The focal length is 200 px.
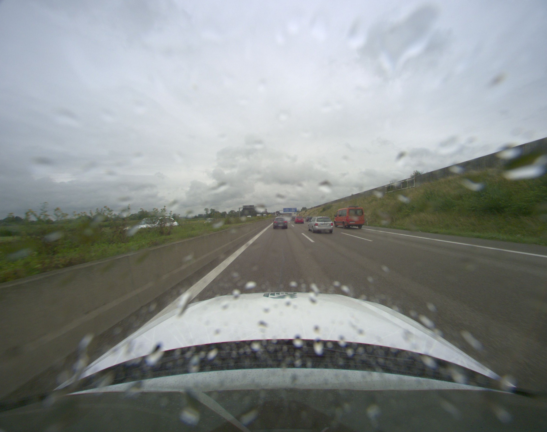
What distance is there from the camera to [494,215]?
1626 centimetres

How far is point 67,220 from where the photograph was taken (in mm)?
4494

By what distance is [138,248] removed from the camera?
4.13 metres

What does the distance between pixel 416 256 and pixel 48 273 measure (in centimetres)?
921

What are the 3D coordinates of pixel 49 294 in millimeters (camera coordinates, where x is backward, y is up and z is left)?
(-2235, -854, 2483)

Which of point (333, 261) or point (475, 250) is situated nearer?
point (333, 261)

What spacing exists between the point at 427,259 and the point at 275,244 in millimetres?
6556

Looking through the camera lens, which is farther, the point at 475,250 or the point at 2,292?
the point at 475,250

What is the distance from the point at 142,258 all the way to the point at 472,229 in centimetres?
2240

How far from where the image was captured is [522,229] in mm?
13463

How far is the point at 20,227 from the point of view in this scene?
396 cm

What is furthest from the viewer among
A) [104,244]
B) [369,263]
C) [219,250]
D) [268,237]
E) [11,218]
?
[268,237]

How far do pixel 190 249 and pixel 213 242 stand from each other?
190 centimetres

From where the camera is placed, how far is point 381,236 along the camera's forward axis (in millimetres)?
14473

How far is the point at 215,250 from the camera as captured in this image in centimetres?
765

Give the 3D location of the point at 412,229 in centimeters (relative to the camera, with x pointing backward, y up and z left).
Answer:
(-2019, -146, -1336)

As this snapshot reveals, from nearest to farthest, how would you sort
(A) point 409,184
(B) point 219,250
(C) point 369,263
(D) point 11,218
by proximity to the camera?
(D) point 11,218
(C) point 369,263
(B) point 219,250
(A) point 409,184

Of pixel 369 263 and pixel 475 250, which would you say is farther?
pixel 475 250

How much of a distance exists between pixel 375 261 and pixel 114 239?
304 inches

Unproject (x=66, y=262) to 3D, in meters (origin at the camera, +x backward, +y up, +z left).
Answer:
(-2.97, -0.69, 3.06)

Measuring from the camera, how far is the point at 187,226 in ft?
34.1

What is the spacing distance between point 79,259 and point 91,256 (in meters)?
0.25

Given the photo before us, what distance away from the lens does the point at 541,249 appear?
27.8 ft
